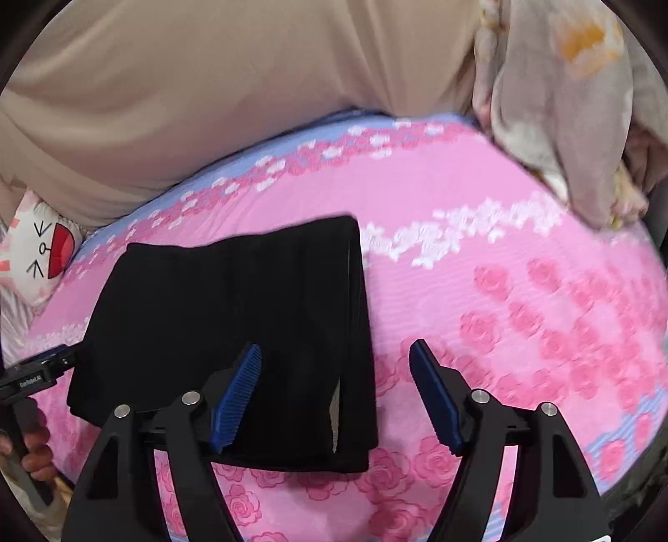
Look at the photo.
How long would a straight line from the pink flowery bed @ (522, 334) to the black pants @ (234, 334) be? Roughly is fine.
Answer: about 0.23 meters
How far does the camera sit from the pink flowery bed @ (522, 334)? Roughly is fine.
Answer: about 0.17 meters
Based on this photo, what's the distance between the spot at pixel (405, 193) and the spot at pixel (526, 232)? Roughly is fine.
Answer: about 0.16 meters
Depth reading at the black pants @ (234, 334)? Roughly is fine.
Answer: about 0.19 meters
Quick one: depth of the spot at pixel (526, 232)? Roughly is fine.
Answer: about 0.23 meters
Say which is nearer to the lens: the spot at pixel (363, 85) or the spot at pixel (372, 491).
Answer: the spot at pixel (372, 491)
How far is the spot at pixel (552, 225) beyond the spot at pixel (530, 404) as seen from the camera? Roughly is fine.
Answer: about 0.10 meters
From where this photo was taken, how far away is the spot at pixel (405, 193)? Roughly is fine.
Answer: about 0.32 meters
